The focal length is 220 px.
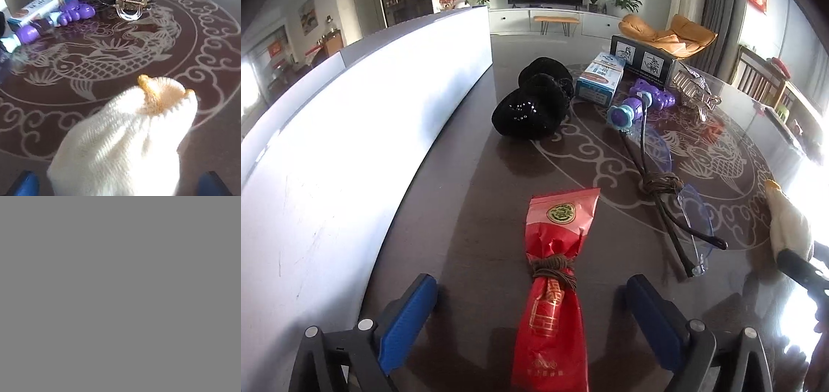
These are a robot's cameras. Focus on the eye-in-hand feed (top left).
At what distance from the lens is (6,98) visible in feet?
0.59

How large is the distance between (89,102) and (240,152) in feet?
0.37

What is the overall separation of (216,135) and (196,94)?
0.120 feet

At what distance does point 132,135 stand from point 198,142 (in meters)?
0.06

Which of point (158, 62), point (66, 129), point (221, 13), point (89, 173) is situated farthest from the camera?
point (221, 13)

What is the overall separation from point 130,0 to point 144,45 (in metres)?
0.06

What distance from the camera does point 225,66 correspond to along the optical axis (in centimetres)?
16.8

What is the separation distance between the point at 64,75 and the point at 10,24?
0.497ft

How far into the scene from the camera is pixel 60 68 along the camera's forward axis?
19.5cm

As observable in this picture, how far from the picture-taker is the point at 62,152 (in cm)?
9.2

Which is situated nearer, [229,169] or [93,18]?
[229,169]

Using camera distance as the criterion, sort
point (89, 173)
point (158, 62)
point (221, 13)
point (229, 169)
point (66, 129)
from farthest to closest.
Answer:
point (221, 13), point (158, 62), point (66, 129), point (229, 169), point (89, 173)

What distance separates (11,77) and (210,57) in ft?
0.63

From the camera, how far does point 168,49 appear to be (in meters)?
0.19

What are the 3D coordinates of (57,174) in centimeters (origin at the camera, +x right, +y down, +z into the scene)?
(-2.8, 3.3, 8.7)

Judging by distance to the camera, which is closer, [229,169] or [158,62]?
[229,169]

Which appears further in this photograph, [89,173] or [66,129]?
[66,129]

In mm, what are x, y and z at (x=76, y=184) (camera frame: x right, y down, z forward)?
(-17, 34, 79)

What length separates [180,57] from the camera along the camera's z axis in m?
0.18

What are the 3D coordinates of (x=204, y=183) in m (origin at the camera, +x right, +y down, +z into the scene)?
(0.044, 0.043, 0.100)

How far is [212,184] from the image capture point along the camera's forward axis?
90mm

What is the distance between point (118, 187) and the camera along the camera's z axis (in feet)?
0.25

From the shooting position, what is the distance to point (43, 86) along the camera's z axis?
0.18 metres
